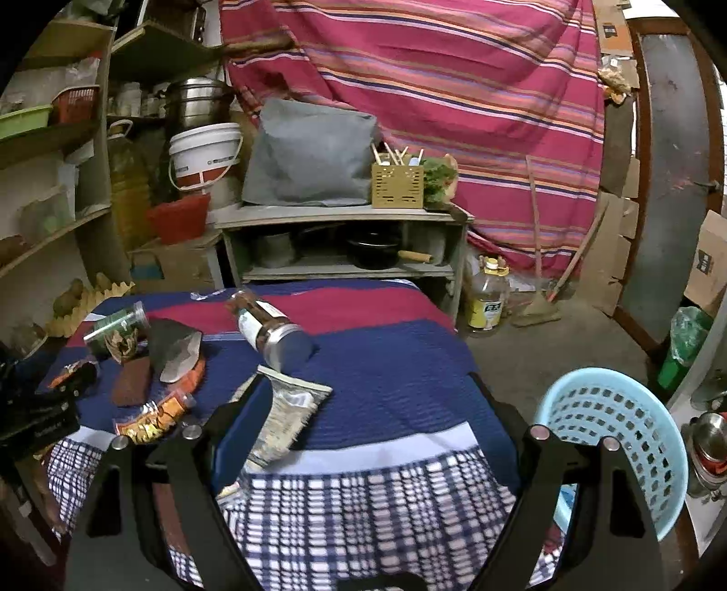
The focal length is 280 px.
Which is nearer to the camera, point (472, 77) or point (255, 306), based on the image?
point (255, 306)

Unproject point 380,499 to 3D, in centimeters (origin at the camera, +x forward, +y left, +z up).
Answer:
(17.9, -1.2, -15.7)

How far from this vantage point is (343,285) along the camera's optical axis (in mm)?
471

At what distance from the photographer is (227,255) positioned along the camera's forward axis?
80.5 cm

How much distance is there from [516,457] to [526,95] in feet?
4.711

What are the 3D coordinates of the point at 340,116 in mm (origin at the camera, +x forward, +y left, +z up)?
(708, 74, 546)

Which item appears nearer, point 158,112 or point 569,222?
point 158,112

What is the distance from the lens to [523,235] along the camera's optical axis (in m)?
1.199

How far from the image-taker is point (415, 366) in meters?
0.308

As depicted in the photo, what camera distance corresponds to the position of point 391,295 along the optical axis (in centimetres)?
44.2

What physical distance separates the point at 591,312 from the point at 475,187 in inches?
40.36

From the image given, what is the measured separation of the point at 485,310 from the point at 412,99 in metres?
0.910

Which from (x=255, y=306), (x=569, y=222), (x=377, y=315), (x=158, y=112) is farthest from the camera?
(x=569, y=222)

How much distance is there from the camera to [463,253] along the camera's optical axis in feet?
2.667

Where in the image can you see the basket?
(627, 437)

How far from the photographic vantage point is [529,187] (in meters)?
1.112

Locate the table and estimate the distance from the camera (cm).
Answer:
(386, 387), 28.5 cm

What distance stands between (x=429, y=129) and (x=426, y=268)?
1.975 feet

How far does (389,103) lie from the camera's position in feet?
2.982
